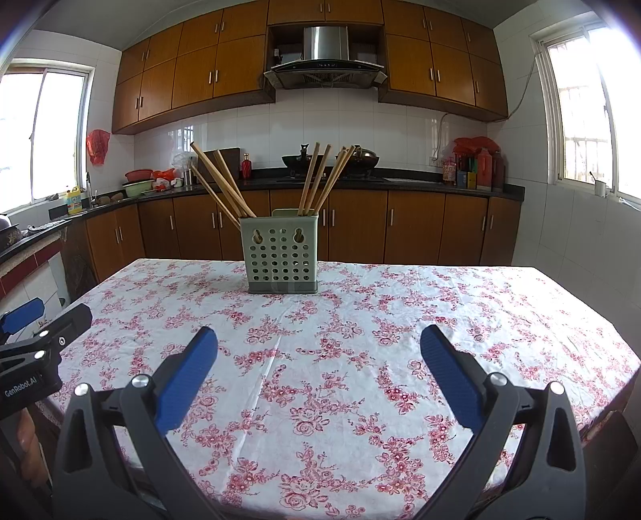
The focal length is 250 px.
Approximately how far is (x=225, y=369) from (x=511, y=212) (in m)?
2.037

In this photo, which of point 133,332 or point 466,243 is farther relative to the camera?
point 466,243

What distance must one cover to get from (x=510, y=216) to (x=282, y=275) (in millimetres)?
1874

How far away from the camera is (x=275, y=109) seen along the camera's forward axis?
1.777 meters

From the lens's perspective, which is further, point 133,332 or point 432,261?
point 432,261

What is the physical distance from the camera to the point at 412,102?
1593 mm

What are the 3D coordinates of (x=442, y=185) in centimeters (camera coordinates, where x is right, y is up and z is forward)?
(92.7, 57.4, 163.0)

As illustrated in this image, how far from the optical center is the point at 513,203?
1411 millimetres

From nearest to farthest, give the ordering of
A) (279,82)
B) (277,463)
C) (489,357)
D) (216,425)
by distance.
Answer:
(277,463) → (216,425) → (489,357) → (279,82)

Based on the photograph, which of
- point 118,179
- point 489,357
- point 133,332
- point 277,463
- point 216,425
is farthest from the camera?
point 118,179

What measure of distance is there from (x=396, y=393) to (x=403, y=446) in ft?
0.215

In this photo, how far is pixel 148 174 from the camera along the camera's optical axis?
5.884 feet

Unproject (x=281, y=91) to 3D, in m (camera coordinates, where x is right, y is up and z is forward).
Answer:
(-0.327, 1.446, 1.718)

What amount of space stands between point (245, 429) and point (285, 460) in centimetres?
5.0

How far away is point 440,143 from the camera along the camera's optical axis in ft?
5.935

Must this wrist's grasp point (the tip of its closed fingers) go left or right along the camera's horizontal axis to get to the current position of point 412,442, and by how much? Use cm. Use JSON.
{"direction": "right", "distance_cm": 8.3}

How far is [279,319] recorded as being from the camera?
1.174 ft

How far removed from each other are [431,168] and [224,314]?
2.106 meters

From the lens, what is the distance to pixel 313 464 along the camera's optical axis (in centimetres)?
15.3

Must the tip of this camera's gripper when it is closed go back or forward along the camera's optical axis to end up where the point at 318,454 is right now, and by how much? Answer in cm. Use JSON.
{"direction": "forward", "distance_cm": 3.4}

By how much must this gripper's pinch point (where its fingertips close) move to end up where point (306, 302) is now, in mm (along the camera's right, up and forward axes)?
(-22, -32, 280)

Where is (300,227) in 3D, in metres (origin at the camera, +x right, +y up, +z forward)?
(-0.030, 0.054, 0.390)

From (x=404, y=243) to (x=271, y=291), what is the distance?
1324mm

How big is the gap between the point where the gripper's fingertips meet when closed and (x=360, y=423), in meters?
0.138

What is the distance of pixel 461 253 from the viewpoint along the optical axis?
1.572m

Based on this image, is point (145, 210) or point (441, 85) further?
point (145, 210)

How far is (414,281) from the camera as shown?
0.483m
